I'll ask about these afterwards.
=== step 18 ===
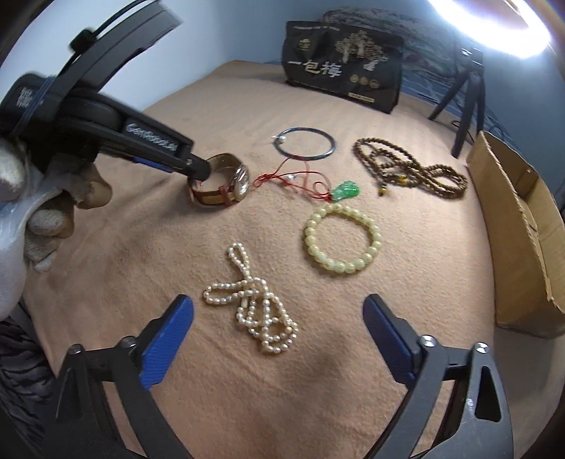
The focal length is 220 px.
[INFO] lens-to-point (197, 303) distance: 0.138 m
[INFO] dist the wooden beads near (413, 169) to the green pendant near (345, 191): 0.096 m
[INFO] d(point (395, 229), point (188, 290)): 0.168 m
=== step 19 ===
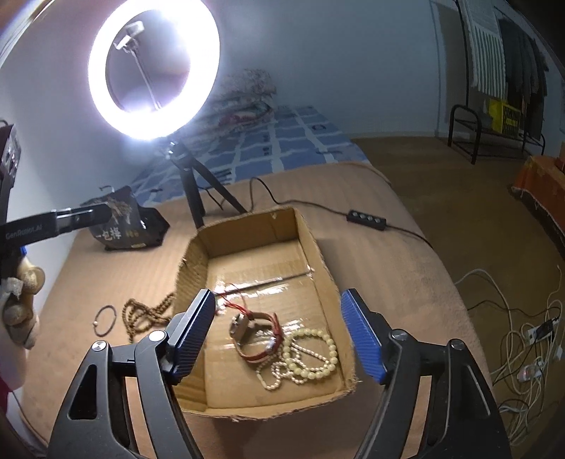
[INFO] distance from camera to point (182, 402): 0.145 m
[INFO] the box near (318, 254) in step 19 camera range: 0.244 m
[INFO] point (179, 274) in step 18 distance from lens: 0.150 m
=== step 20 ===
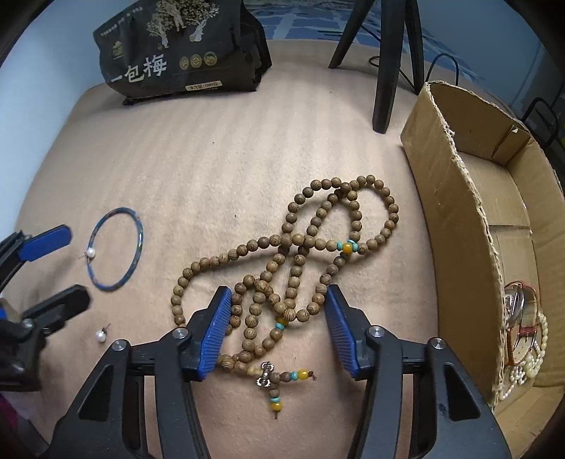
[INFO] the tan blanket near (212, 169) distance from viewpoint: 0.151 m
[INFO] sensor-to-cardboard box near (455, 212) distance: 0.078 m
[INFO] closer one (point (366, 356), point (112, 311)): point (366, 356)
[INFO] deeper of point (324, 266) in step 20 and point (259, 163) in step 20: point (259, 163) in step 20
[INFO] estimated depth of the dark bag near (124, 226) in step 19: 0.395 m
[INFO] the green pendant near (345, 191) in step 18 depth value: 0.184 m
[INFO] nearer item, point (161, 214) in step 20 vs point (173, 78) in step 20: point (161, 214) in step 20
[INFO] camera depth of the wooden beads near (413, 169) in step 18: 0.198 m
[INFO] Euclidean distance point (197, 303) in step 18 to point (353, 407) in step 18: 0.124 m
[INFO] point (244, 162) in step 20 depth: 0.150 m
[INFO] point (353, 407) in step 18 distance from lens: 0.094 m
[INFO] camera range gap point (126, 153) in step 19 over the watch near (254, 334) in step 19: 0.607 m
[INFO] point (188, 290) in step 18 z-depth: 0.143 m
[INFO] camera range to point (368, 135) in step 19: 1.473 m
